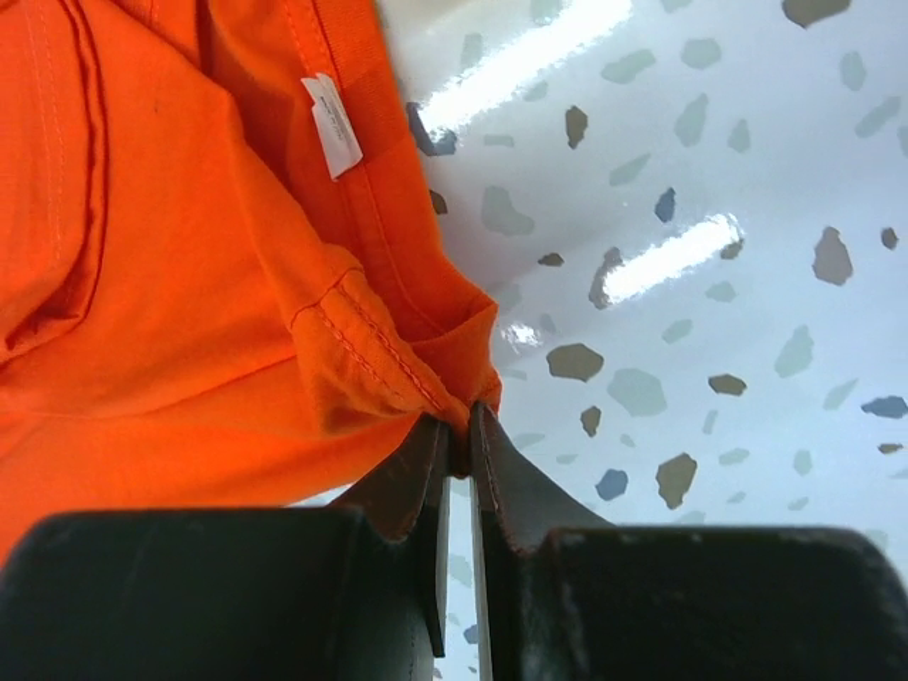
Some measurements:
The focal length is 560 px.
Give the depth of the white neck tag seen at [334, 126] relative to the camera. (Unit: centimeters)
18.2
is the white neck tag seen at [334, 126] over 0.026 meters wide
no
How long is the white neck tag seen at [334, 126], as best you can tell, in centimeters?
3.2
